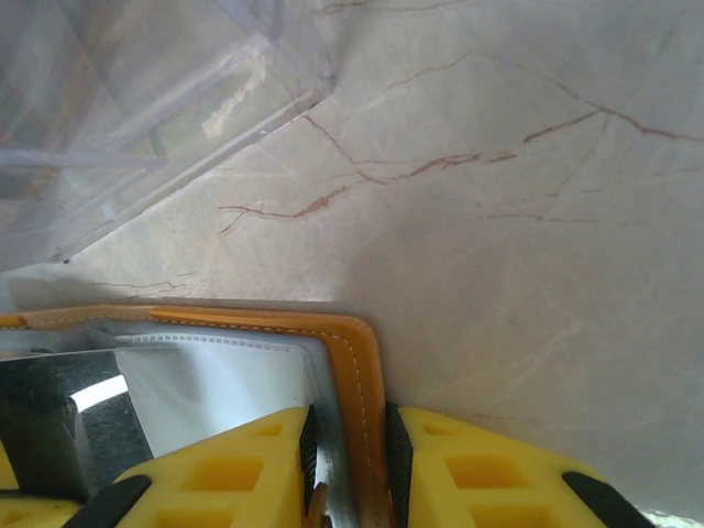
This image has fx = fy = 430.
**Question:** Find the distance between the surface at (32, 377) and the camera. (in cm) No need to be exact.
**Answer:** It's roughly 11 centimetres from the lens.

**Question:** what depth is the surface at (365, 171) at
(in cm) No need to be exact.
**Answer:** Close to 7 centimetres.

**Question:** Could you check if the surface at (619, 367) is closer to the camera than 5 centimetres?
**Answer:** No.

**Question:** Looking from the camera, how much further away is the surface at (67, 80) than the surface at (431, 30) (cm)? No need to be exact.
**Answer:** Roughly 3 centimetres farther from the camera.

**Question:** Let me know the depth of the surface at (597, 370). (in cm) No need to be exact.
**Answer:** The surface at (597, 370) sits about 7 centimetres away.

